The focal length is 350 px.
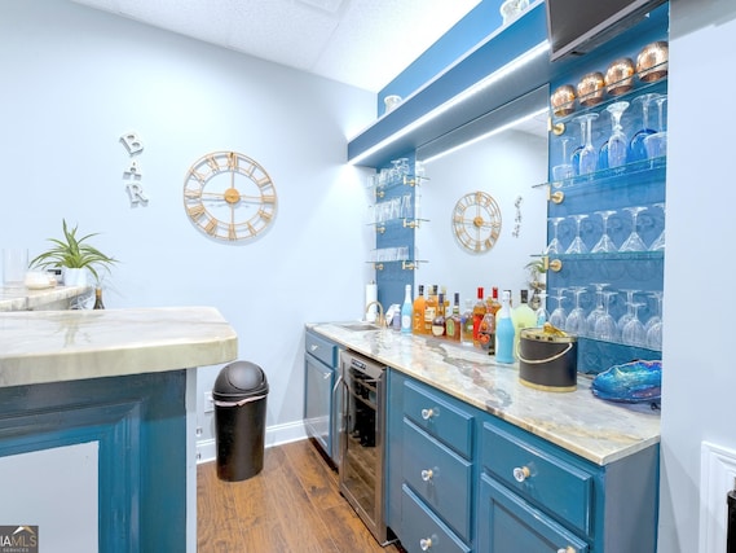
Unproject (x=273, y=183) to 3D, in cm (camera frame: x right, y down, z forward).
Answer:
(-73, -72, 274)

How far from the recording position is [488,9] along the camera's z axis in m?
2.00

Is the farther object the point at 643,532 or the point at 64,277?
the point at 64,277

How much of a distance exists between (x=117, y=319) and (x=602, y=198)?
5.67 ft

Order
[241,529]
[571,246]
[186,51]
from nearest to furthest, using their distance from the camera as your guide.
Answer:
1. [571,246]
2. [241,529]
3. [186,51]

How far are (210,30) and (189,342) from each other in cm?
265

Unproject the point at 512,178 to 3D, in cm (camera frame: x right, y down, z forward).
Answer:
(79, -53, 192)

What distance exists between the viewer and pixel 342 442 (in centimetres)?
213

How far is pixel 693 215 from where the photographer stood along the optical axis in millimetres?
930

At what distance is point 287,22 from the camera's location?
229cm

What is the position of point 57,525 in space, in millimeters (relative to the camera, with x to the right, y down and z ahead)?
(-477, 382, 547)

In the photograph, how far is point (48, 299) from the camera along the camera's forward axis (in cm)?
152

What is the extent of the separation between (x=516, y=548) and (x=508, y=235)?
55.1 inches

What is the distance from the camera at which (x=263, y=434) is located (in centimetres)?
243

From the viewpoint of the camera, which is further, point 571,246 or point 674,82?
point 571,246

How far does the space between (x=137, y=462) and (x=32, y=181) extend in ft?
7.71

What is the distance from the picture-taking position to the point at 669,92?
984 millimetres

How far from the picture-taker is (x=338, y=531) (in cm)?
184

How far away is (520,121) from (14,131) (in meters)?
2.86

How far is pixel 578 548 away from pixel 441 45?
105 inches

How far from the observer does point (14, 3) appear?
2.06 meters

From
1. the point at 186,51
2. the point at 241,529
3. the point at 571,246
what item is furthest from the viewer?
the point at 186,51

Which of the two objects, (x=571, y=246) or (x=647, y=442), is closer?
(x=647, y=442)
